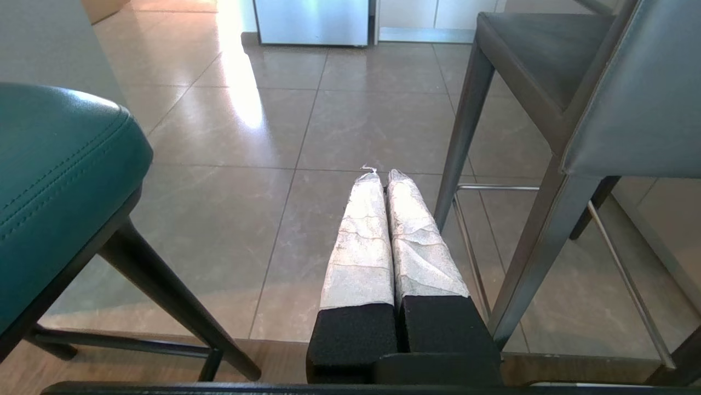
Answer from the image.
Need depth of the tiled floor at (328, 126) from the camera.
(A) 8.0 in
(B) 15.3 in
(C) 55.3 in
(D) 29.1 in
(C) 55.3 in
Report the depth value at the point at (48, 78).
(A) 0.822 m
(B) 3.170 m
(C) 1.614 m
(A) 0.822 m
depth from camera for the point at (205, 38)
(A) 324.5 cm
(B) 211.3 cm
(B) 211.3 cm
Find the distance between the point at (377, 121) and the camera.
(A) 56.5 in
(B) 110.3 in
(A) 56.5 in
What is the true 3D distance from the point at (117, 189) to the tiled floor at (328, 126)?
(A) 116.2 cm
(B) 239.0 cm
(A) 116.2 cm
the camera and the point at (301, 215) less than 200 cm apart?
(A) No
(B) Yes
(B) Yes
